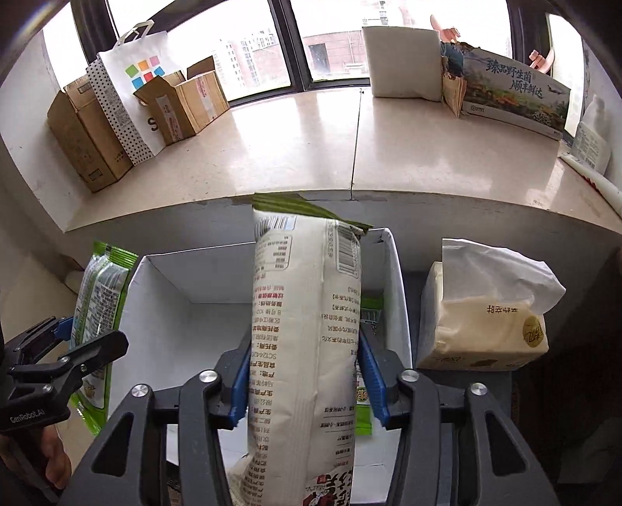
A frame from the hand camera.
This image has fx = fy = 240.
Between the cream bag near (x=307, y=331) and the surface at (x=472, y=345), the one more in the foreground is the cream bag near (x=307, y=331).
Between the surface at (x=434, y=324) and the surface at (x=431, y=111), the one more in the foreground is the surface at (x=434, y=324).
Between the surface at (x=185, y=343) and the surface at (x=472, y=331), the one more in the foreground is the surface at (x=472, y=331).
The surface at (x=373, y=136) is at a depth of 29.3 centimetres.
